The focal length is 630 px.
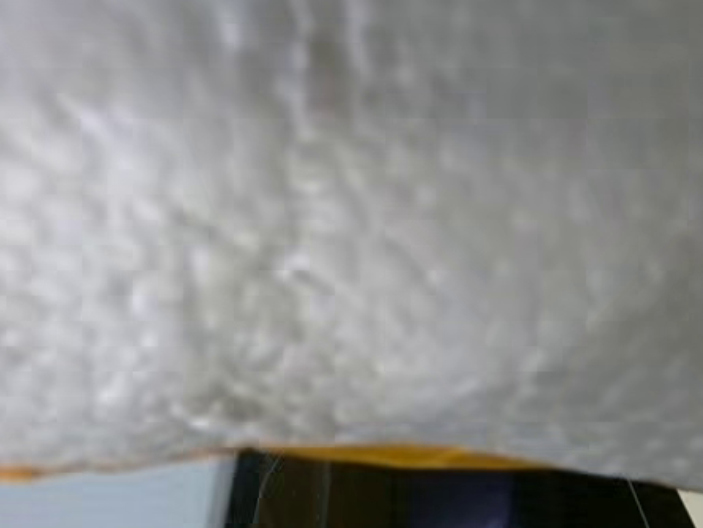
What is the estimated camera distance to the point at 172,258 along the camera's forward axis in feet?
0.165

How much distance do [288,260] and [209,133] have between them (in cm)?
1.1

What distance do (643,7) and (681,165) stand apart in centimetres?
1.2

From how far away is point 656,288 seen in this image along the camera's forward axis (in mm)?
50

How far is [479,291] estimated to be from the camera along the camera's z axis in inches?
1.99

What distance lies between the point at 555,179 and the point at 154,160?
1.19 inches

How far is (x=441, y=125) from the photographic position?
4.7 cm

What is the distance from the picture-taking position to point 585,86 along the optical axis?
4.5 cm

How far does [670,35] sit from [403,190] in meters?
0.022

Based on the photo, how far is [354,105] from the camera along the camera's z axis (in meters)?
0.047

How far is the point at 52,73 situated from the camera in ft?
0.148

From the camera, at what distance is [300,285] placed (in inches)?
2.04

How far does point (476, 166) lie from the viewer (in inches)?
1.87

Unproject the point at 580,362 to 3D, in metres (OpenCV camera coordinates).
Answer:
(0.020, 0.009, 0.053)

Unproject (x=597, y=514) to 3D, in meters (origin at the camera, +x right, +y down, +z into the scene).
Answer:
(0.025, 0.025, 0.060)

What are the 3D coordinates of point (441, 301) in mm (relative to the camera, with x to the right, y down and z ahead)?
(7, 3, 51)
